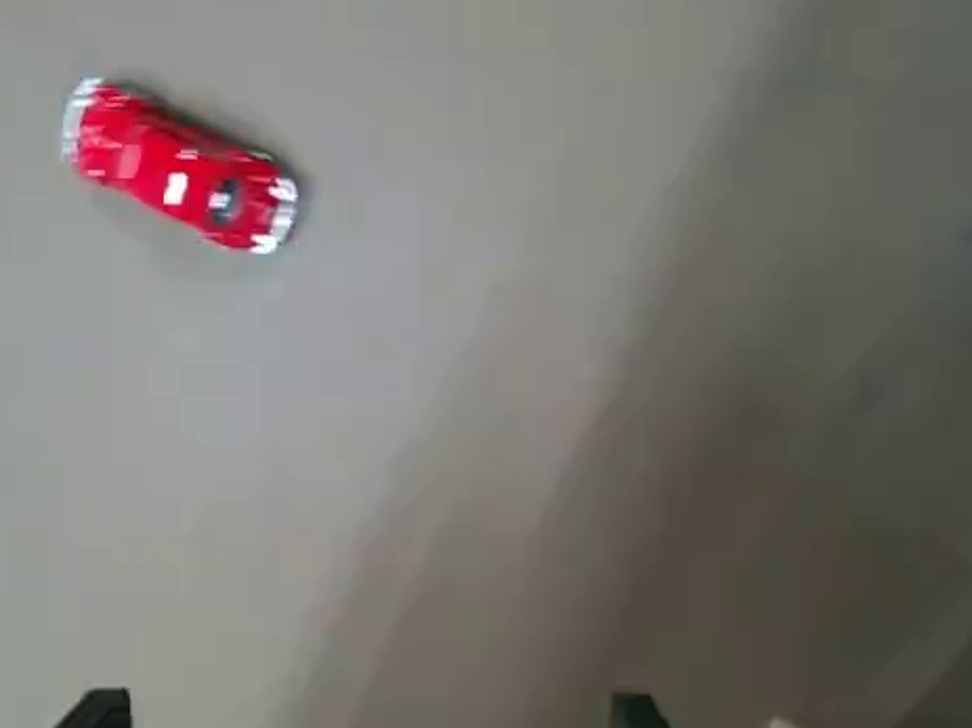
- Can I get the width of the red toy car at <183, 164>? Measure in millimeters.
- roughly 48 mm
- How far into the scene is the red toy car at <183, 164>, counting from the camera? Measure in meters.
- Approximately 0.374 m.
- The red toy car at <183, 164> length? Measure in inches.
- I'd put the red toy car at <183, 164> at 5.1 in.
